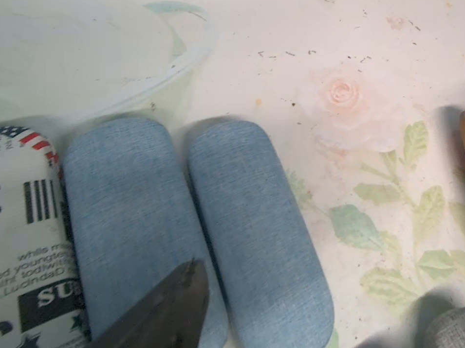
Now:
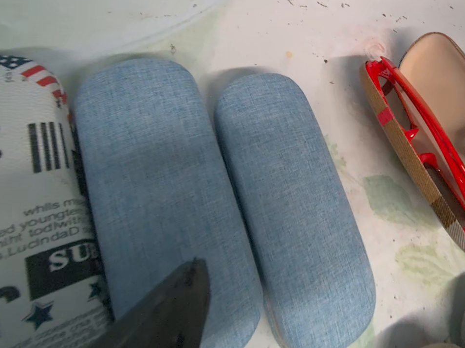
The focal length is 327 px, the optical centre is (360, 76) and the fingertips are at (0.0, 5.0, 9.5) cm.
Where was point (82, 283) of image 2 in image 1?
[65, 316]
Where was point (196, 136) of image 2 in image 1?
[168, 182]
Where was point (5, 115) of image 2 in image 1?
[5, 177]
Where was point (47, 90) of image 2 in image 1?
[41, 153]
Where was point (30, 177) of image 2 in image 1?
[24, 227]
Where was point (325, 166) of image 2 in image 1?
[286, 200]
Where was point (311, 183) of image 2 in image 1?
[271, 216]
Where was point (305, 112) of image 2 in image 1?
[267, 153]
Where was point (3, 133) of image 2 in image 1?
[3, 192]
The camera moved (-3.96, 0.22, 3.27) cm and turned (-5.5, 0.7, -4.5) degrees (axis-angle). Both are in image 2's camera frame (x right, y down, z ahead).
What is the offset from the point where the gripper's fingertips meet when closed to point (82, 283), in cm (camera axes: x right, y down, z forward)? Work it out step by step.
In image 1: (65, 316)
Lens distortion: small, but non-square pixels can throw off triangulation
Depth by eye ≈ 13.7 cm
Right of the camera ≈ -11.7 cm
Down from the camera ≈ 8.1 cm
From the fingertips = (right, down, depth) - fingertips = (-11.7, 8.1, 13.7) - (0.0, 5.0, 9.5) = (-11.7, 3.1, 4.2) cm
Between the fingers? no
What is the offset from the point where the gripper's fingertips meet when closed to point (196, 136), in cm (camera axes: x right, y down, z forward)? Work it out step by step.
In image 1: (168, 182)
Lens distortion: small
Corrected for the turn = (168, 182) rotated by (5.5, -0.7, 4.5) degrees = (161, 134)
Parallax in x = 161 - 196 = -35 px
Pixels from centre = 161 - 360 = -199 px
Depth = (focal length × move right - pixels from centre × move ahead) / parallax = (327 × (-3.96) - (-199) × 3.27) / (-35) = (-1294.92 - (-650.73)) / (-35) = -644.19 / (-35) = 18.4 cm
Right of the camera ≈ -9.1 cm
Down from the camera ≈ 3.1 cm
From the fingertips = (right, down, depth) - fingertips = (-9.1, 3.1, 18.4) - (0.0, 5.0, 9.5) = (-9.1, -1.9, 8.9) cm
Between the fingers? no
